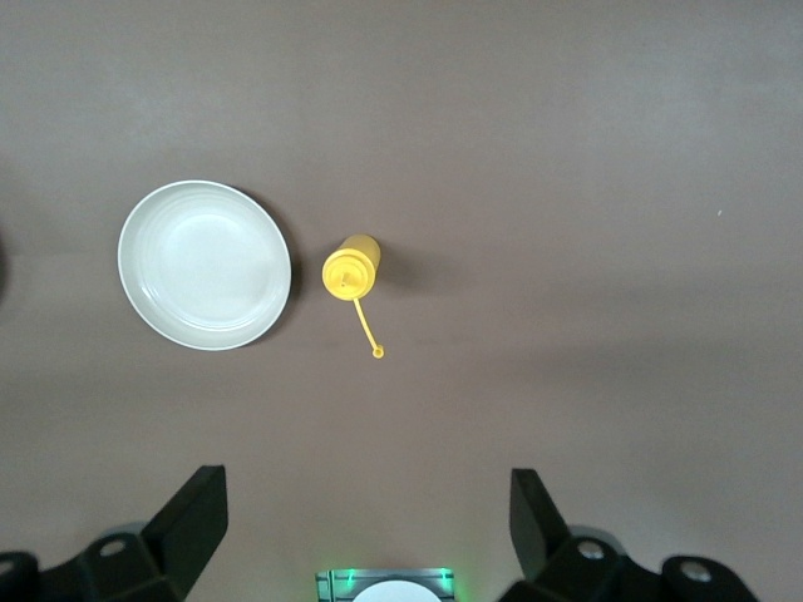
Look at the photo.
width of the beige-white plate in scene (cm): 20.0
the yellow squeeze bottle or the beige-white plate farther away: beige-white plate
